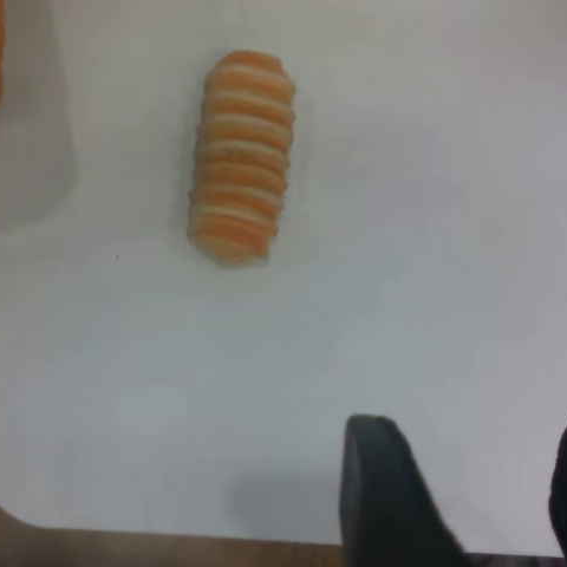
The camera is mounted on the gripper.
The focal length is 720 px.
How wide do my fingers need to spread to hold the bread?
A. 0.042 meters B. 0.060 meters
=> B
